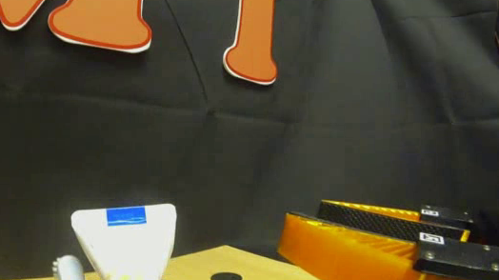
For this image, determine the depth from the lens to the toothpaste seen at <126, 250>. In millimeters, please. 128 millimeters
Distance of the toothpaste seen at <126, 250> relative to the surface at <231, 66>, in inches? 19.6 inches
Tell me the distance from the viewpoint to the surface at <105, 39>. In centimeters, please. 38.7 centimeters
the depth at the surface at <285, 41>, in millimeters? 718 millimeters
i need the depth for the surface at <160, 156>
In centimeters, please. 48.4 centimeters
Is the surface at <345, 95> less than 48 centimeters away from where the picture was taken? no
